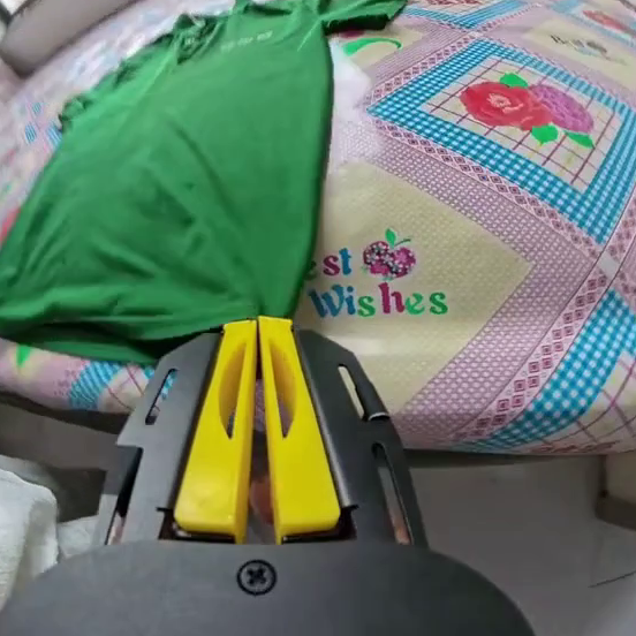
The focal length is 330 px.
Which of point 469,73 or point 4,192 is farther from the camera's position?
point 4,192

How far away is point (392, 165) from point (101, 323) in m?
0.36

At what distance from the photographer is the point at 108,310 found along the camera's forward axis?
1.078 feet

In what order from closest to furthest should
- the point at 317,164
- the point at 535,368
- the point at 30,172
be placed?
the point at 535,368
the point at 317,164
the point at 30,172

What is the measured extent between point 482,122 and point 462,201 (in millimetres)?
125

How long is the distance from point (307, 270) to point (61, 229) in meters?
0.43

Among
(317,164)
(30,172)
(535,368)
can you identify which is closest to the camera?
(535,368)

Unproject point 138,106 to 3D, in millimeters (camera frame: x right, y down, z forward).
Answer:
(-324, -410, 486)

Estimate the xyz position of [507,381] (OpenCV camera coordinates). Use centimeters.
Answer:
(14.8, 4.7, 23.1)

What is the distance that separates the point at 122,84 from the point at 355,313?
2.592ft

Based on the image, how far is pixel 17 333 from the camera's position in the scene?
369 millimetres

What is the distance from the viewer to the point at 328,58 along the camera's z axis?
1.333ft

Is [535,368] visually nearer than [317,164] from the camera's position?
Yes

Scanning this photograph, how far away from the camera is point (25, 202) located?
47.9 cm

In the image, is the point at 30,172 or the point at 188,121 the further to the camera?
the point at 30,172

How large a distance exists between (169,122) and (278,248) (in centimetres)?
33.4

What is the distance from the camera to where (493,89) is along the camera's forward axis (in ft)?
1.08

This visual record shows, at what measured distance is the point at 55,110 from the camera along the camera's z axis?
0.73 meters

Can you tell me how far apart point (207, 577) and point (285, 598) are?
13 mm

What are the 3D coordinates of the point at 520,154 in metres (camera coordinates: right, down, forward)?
(0.216, -0.168, 0.288)

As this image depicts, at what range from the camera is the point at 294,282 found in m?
0.28

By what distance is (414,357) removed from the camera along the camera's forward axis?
0.25 m

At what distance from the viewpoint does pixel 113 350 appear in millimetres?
312
